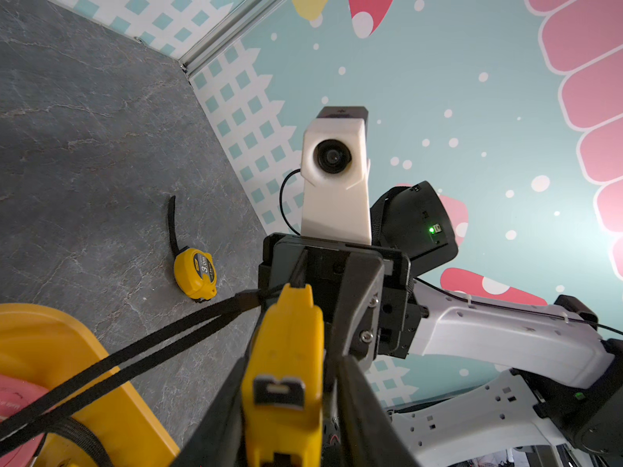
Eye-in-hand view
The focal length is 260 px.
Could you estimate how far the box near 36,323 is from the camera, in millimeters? 149 millimeters
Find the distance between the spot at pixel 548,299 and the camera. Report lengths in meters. 0.616 meters
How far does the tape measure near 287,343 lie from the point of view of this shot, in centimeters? 7.6 centimeters
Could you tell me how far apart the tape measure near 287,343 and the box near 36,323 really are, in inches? 7.0 inches
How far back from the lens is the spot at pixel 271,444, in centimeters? 7.1 centimeters
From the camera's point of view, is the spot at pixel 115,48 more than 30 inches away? No
